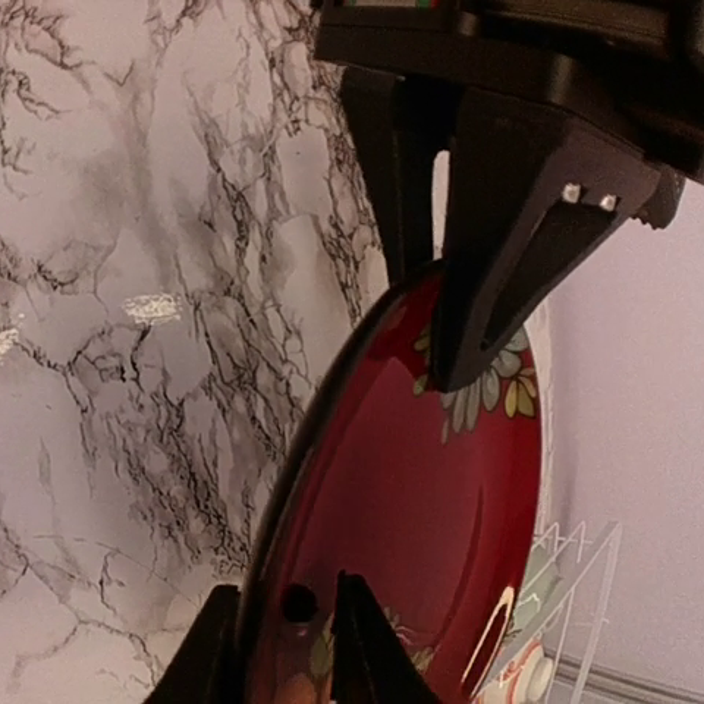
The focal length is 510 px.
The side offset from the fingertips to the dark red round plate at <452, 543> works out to 0.06 metres to the right.
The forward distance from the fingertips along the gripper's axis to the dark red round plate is 0.05 metres.
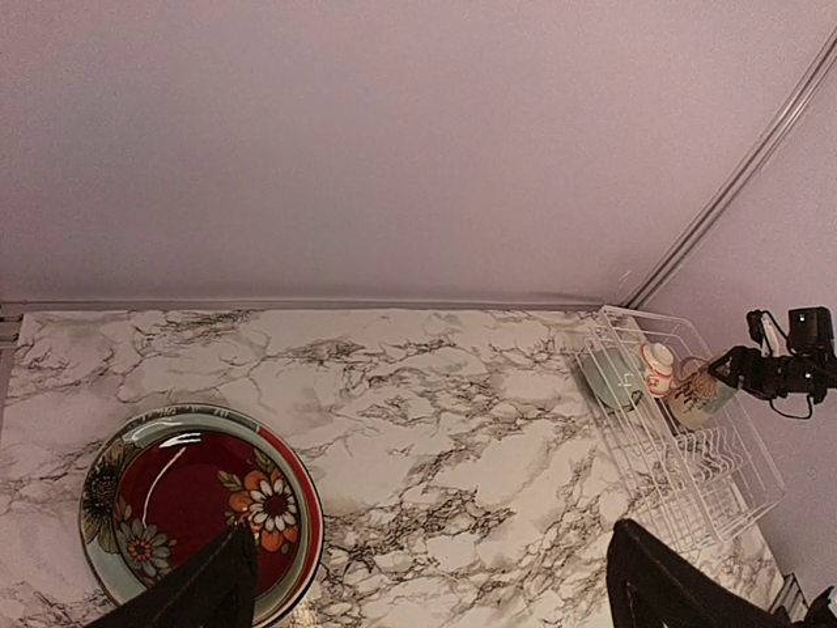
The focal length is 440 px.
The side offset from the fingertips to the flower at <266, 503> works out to 0.14 metres to the left.
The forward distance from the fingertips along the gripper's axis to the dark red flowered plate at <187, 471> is 0.18 metres.
